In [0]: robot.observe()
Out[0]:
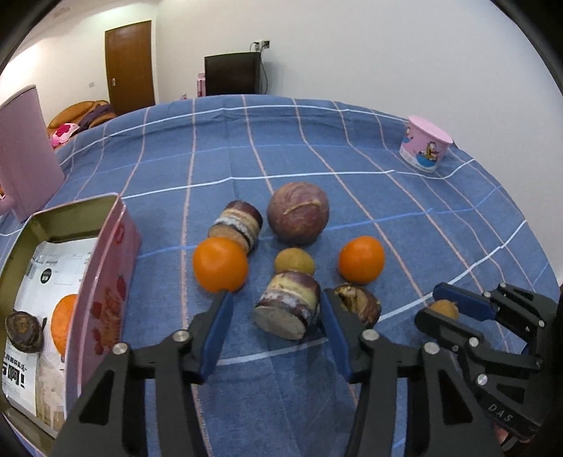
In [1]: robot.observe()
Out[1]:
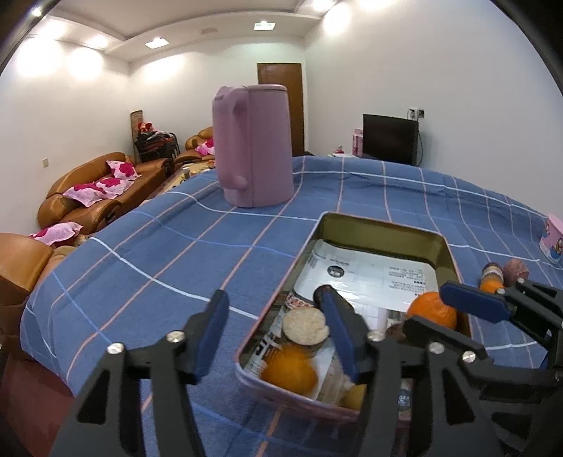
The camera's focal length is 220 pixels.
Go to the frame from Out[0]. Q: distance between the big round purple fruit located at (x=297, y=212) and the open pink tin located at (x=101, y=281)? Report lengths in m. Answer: 0.138 m
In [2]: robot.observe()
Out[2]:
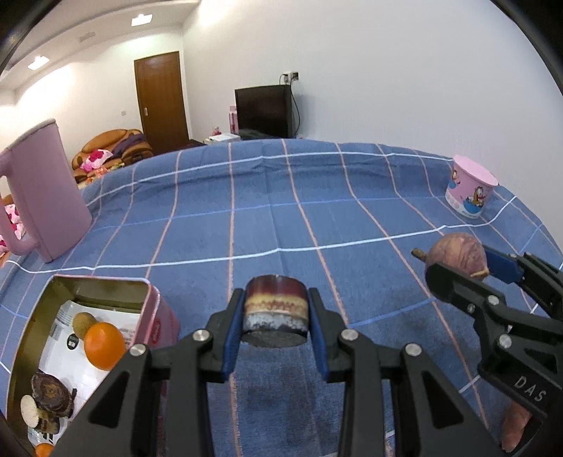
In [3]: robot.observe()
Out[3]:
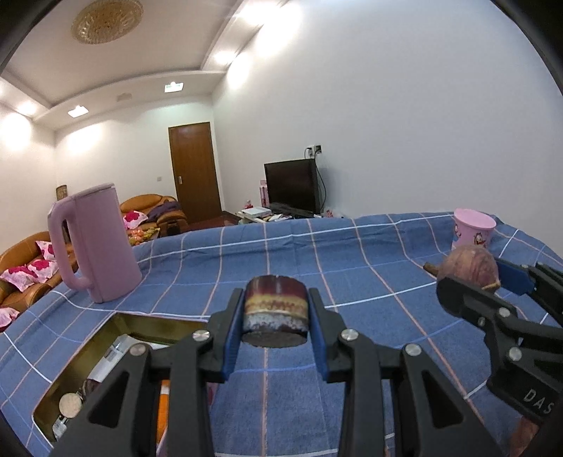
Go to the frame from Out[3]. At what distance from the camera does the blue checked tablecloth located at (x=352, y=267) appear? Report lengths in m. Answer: 0.355 m
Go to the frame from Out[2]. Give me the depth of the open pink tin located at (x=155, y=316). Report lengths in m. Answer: 0.119 m
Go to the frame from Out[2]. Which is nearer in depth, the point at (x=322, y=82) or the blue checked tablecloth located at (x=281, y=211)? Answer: The blue checked tablecloth located at (x=281, y=211)
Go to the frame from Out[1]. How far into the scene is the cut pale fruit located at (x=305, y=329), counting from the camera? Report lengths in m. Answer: 0.133 m
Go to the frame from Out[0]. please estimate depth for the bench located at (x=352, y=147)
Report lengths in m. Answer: 0.335 m
